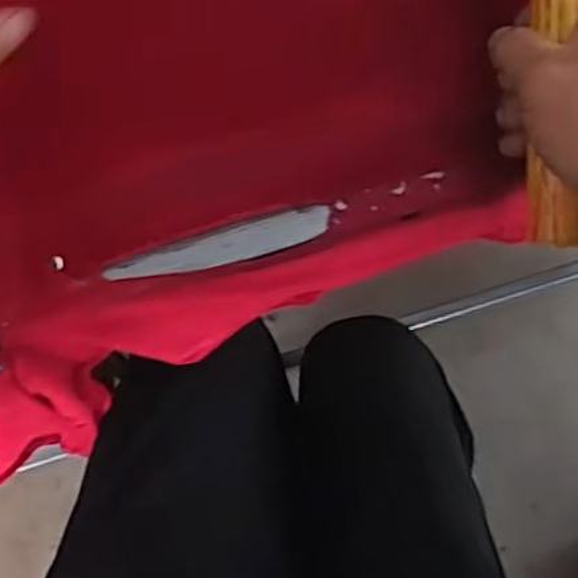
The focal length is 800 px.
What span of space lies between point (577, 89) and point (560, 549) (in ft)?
2.668

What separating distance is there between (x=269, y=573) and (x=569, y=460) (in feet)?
2.415

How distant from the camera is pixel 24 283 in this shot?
1.406ft

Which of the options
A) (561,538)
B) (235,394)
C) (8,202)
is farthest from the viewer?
(561,538)

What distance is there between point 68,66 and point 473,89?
0.787ft

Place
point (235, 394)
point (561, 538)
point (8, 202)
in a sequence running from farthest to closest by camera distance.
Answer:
1. point (561, 538)
2. point (235, 394)
3. point (8, 202)

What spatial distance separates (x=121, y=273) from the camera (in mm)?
432

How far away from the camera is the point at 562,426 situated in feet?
3.909

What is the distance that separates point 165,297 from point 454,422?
0.404 metres

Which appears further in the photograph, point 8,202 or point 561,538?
point 561,538

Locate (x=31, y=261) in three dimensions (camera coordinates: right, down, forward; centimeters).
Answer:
(-14.3, -1.6, 43.2)

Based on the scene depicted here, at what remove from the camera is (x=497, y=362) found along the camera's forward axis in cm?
125.3

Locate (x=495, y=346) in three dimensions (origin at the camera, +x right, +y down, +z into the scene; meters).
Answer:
(0.304, 0.080, 1.248)

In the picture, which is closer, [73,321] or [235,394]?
[73,321]

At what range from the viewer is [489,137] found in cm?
46.5

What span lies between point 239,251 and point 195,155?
0.065 metres

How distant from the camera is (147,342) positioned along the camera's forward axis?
50.2 centimetres

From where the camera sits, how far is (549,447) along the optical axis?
121.7 centimetres

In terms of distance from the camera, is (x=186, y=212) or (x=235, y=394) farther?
(x=235, y=394)

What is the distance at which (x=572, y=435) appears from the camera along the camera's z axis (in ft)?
3.874

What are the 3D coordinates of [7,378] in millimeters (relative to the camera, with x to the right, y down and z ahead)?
(-156, 48, 436)

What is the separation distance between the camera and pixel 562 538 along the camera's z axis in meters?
1.091
